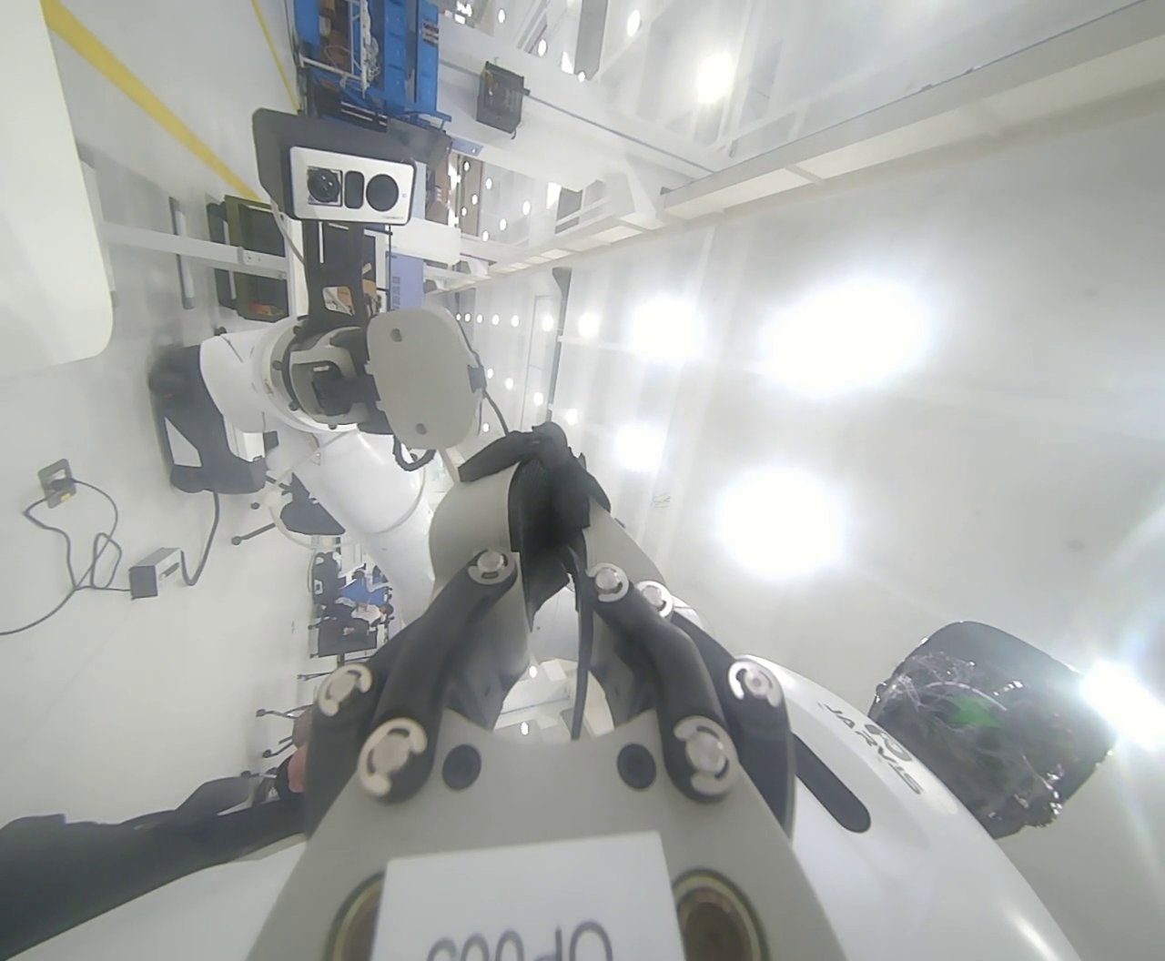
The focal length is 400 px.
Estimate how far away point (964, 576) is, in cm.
372.8
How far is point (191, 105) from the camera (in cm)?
203.4
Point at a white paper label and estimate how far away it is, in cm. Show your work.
Location: (592, 899)
Opposite edges: (382, 896), (672, 896)
Span in pixels = 672 - 382 = 290 px
Physical span ≈ 3.5 cm
Depth = focal length * physical span / span in pixels = 400 * 3.5 / 290 = 4.8 cm
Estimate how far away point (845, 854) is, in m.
0.251
